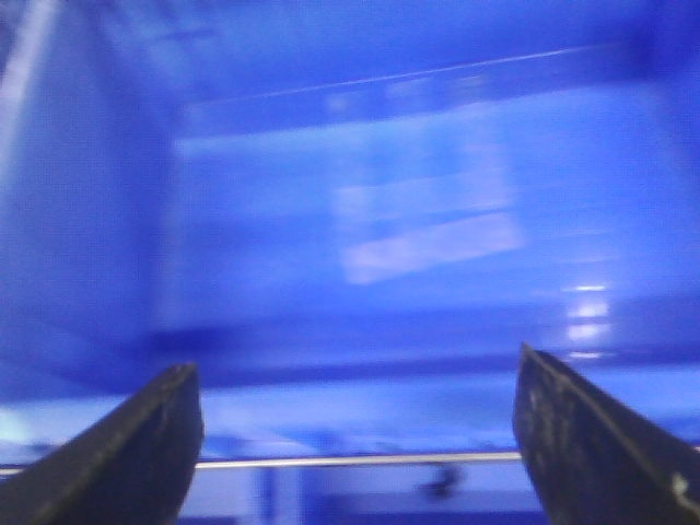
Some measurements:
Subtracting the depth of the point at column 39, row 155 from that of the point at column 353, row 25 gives 4.1 inches.
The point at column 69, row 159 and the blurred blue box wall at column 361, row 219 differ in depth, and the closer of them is the point at column 69, row 159.
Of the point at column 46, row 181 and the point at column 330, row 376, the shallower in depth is the point at column 46, row 181.
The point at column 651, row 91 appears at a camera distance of 15.6 inches.
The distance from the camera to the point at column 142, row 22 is 15.5 inches.
